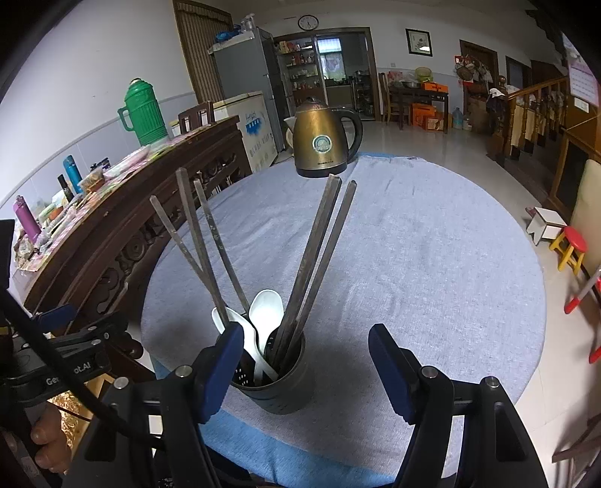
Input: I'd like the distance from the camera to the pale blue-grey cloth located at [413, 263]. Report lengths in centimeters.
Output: approximately 35.0 centimeters
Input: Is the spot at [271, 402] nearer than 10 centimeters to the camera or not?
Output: no
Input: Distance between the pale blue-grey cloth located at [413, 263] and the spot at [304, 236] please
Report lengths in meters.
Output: approximately 0.209 meters
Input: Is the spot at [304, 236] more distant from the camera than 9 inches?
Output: yes
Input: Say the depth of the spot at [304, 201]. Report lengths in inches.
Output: approximately 21.4 inches
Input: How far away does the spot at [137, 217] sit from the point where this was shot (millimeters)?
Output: approximately 432 millimeters
